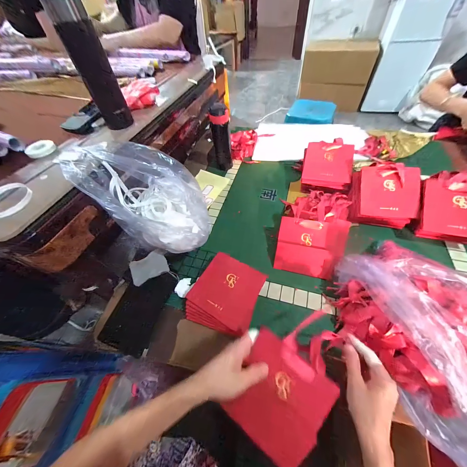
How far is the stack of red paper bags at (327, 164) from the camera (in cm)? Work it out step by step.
Edges: (302, 164), (353, 164)
True size: about 16.1 cm
Apparent size = 353 - 302 = 51 px
Focal length: about 200 px
Depth = focal length * true size / apparent size = 200 * 16.1 / 51 = 63.1 cm
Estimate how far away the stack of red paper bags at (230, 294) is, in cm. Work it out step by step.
Edges: (236, 259), (209, 328)
True size: about 17.5 cm
Apparent size = sqrt((236 - 209)^2 + (328 - 259)^2) = 74 px
Depth = focal length * true size / apparent size = 200 * 17.5 / 74 = 47.3 cm
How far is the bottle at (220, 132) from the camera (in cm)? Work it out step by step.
Edges: (218, 102), (222, 170)
True size: about 23.5 cm
Apparent size = sqrt((222 - 218)^2 + (170 - 102)^2) = 68 px
Depth = focal length * true size / apparent size = 200 * 23.5 / 68 = 69.1 cm
